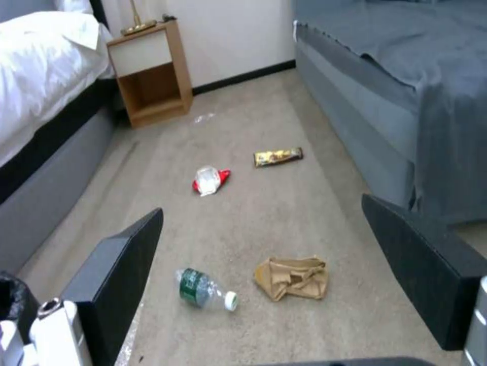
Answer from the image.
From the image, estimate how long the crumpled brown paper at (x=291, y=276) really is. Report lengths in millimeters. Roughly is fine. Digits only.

178

